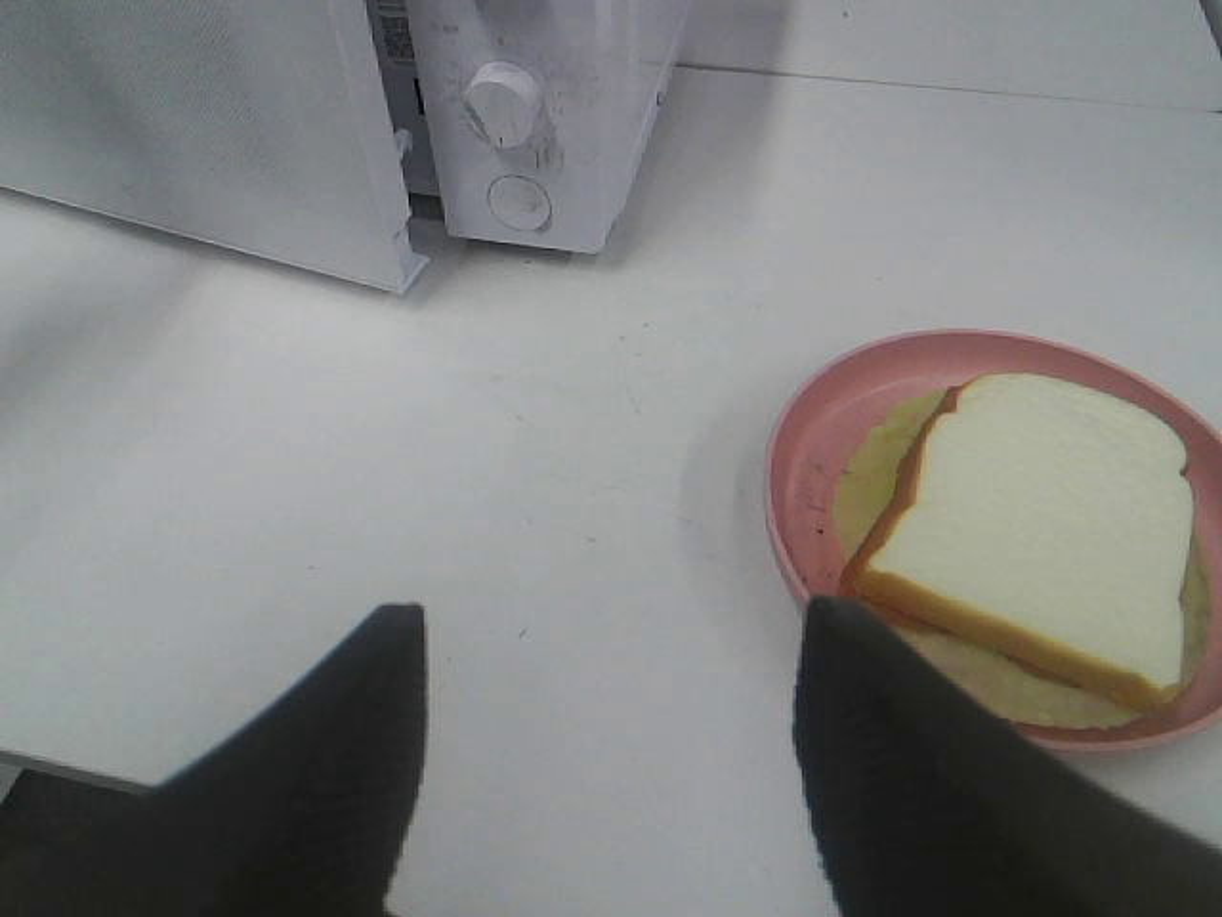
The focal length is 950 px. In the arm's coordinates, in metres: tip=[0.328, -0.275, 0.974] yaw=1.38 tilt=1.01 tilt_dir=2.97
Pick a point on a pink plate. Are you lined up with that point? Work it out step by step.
Pink plate: at (814, 447)
Spot straight below the gripper: below the image
Offset right in the image ≈ 0.098 m
Offset up in the image ≈ 0.213 m
Image right, in the arm's axes = (cos(yaw), sin(yaw)) = (cos(1.38), sin(1.38)) = (0.190, 0.982)
Image up, in the arm's axes = (-sin(yaw), cos(yaw)) = (-0.982, 0.190)
Move = offset right * image right + offset up * image up = 0.098 * (0.190, 0.982) + 0.213 * (-0.982, 0.190) = (-0.191, 0.137) m
Target = tip + move = (0.328, -0.275) + (-0.191, 0.137) = (0.137, -0.138) m
Distance to move = sqrt((-0.191)^2 + 0.137^2) = 0.235 m
Lined up (within 0.02 m)? 0.235 >= 0.02, so no
